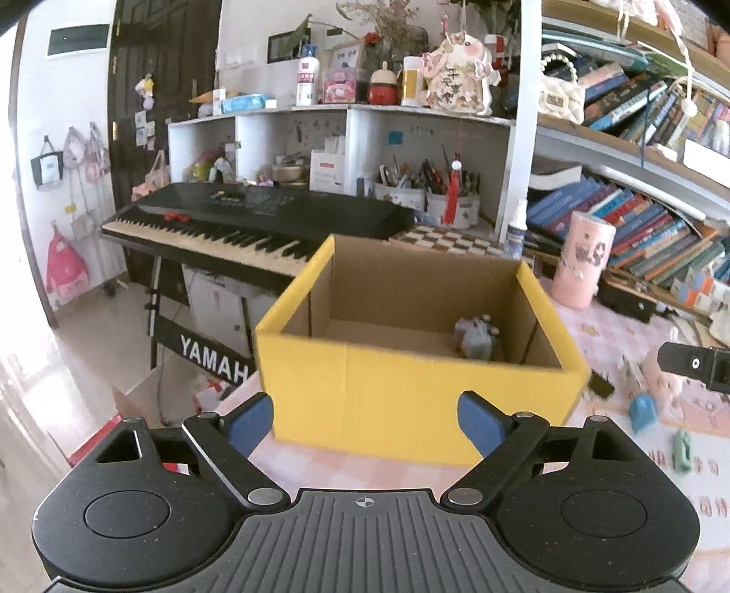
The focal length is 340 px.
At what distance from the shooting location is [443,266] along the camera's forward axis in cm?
38.7

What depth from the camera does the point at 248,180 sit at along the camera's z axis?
982 mm

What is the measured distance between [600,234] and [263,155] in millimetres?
996

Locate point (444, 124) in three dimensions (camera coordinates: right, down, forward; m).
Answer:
(0.219, -0.540, 0.847)

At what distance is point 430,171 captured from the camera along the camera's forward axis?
807mm

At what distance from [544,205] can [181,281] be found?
1750 millimetres

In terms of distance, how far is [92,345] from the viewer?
56.33 inches

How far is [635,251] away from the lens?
1.924 ft

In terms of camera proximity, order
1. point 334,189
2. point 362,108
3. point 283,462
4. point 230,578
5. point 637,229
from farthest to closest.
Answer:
point 334,189, point 362,108, point 637,229, point 283,462, point 230,578

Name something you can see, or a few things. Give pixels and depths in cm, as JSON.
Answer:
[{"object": "small grey figurine", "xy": [477, 337], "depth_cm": 37.4}, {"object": "yellow cardboard box", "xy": [411, 392], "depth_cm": 22.0}]

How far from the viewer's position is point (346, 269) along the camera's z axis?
40.7 cm

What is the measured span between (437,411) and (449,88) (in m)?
0.610

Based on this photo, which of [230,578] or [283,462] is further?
[283,462]

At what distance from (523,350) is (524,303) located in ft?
0.190

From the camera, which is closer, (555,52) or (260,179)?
(555,52)

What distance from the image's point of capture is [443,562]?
0.042 m

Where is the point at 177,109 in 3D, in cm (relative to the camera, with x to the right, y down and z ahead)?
(-90.1, -96.9, 121.2)

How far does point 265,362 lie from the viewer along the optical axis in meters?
0.223
